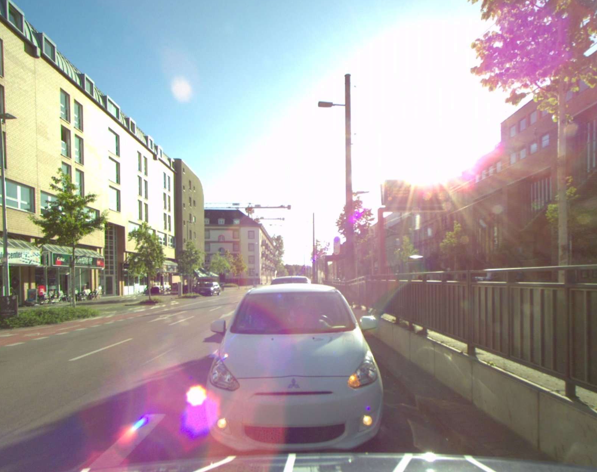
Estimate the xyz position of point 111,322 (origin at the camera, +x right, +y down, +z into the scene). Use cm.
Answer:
(-864, 401, 1531)

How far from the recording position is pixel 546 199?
39893 millimetres

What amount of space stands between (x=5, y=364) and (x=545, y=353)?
9884 millimetres

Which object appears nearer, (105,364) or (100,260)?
(105,364)

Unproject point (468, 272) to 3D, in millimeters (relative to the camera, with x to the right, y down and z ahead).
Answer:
(26185, 5873, 53303)

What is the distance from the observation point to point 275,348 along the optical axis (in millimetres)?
3370

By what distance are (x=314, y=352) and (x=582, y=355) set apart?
207cm

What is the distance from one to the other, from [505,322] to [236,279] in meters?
71.8

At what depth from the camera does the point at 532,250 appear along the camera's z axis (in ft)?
148

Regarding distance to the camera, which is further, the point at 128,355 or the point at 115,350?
the point at 115,350

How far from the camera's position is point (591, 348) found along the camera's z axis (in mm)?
2244

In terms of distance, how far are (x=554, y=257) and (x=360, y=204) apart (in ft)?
98.1

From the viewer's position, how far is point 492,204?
5049 cm

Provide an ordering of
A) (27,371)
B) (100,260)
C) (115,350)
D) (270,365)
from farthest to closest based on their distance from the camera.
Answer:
(100,260), (115,350), (27,371), (270,365)

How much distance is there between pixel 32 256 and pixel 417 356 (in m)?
25.4

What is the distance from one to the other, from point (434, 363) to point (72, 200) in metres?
19.1

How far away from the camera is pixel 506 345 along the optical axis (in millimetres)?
3185

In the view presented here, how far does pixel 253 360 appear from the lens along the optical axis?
10.3 feet

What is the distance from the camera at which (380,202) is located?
29.8ft

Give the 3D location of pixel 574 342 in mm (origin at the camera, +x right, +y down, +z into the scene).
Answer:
(1942, 752, 2370)

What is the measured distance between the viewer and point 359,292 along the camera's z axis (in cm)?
1047

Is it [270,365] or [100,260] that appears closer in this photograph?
[270,365]

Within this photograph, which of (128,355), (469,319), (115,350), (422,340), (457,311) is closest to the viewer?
(469,319)
